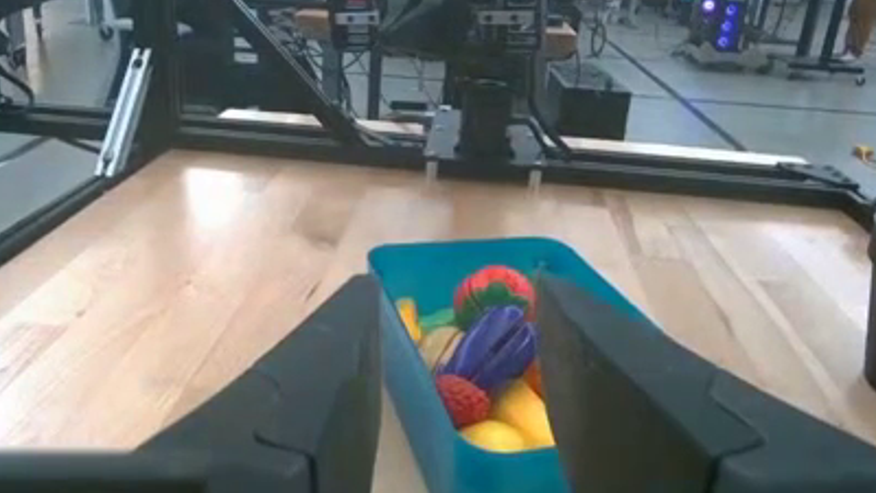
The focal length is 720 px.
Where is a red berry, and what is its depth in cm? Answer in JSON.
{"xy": [467, 397], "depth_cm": 32.6}
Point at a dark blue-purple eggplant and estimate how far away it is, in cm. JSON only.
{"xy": [493, 358], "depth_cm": 34.9}
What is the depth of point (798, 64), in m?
5.135
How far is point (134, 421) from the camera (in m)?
0.376
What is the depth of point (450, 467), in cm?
29.1
